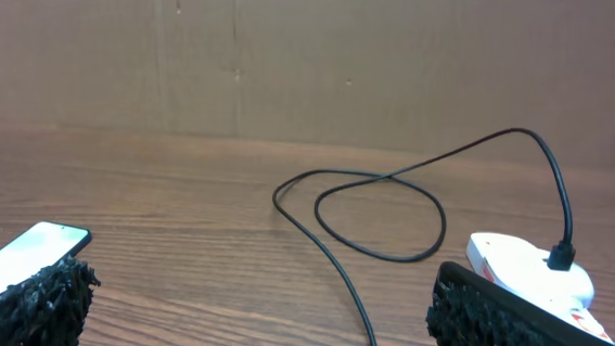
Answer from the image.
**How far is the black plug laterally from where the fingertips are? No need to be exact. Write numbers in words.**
Twenty-three centimetres to the right.

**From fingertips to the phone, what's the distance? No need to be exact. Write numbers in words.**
Thirty-seven centimetres.

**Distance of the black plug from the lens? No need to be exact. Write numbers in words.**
Twenty-seven centimetres.

